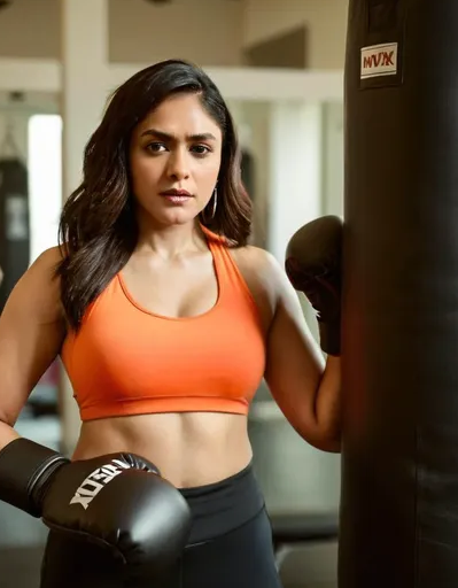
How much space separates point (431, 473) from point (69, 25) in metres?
2.90

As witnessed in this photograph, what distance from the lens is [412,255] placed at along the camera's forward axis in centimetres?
122

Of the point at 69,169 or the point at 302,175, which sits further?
the point at 302,175

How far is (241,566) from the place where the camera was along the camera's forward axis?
4.65ft

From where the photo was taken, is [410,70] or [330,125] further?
[330,125]

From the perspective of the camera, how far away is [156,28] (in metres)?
6.09

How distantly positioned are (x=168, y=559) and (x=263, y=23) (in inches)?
207

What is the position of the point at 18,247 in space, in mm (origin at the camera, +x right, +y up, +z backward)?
(-1202, 266, -5313)

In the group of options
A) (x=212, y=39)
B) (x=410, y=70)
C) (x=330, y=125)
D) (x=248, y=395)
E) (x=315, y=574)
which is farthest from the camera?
(x=212, y=39)

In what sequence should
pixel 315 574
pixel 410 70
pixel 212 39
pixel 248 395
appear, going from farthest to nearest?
pixel 212 39, pixel 315 574, pixel 248 395, pixel 410 70

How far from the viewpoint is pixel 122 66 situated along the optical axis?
147 inches

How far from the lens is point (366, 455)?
1.31 metres

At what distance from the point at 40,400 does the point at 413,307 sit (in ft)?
15.5

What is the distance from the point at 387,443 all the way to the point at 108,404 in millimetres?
417

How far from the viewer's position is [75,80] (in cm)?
367

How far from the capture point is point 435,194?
1.20 m

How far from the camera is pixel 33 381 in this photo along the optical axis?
4.78ft

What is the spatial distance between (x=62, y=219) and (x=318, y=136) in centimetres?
386

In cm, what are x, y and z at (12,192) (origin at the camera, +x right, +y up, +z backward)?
(-126, 59, -539)

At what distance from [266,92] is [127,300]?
2625mm

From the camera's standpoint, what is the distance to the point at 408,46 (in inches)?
47.9

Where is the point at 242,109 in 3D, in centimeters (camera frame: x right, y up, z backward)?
(8, 105, -530)

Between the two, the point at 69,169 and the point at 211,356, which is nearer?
the point at 211,356
